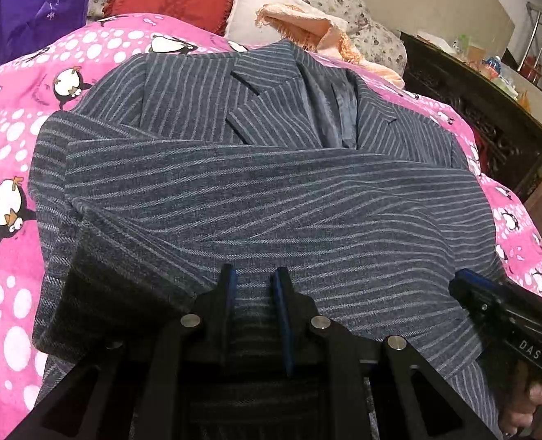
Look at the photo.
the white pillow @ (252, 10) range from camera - 21.5in
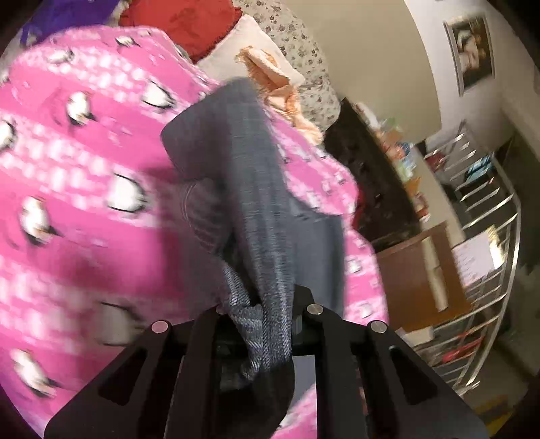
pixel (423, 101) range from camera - 49.0in
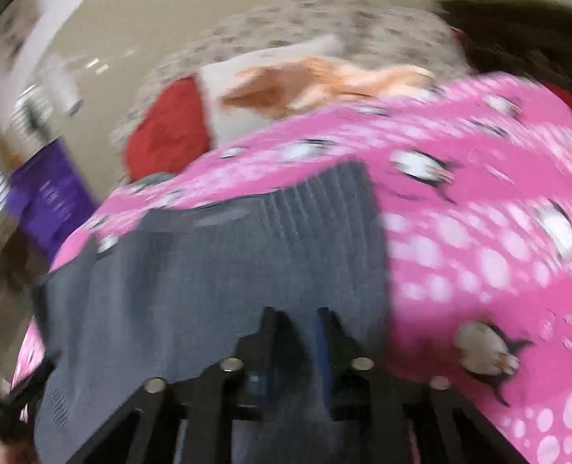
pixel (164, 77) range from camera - 28.0in
